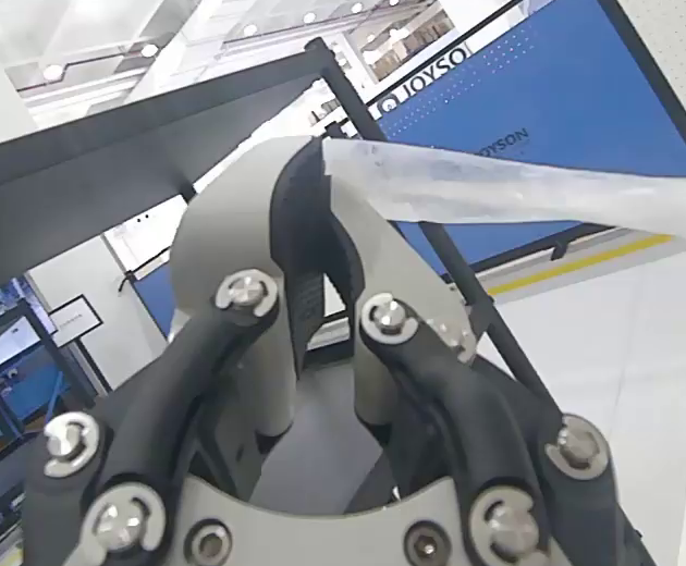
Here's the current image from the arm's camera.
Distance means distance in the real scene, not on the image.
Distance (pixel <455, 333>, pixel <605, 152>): 241.9 cm.
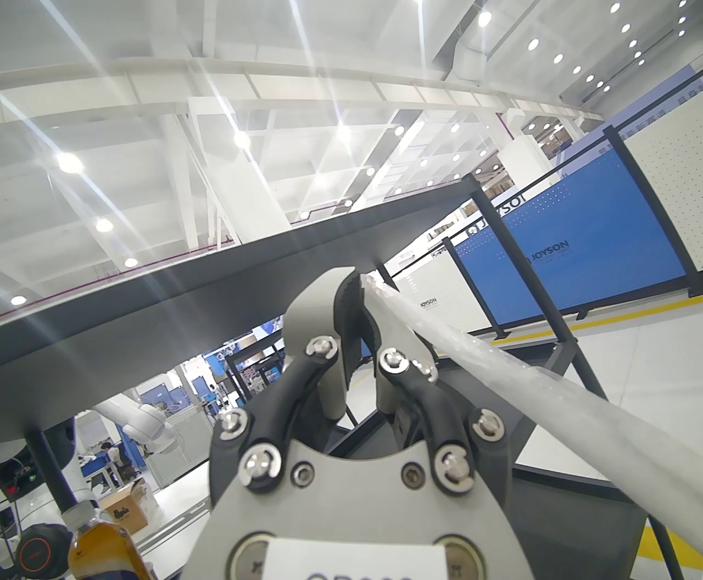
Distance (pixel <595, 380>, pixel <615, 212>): 187.6 cm.
